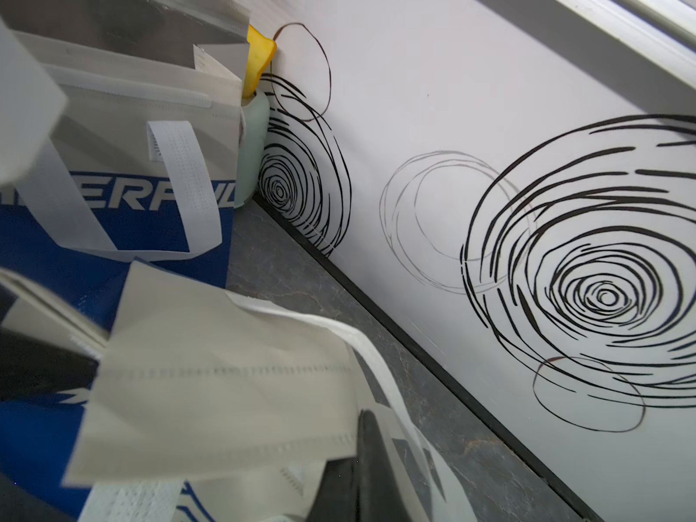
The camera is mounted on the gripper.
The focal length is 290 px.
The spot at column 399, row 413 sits 11.1cm from the camera.
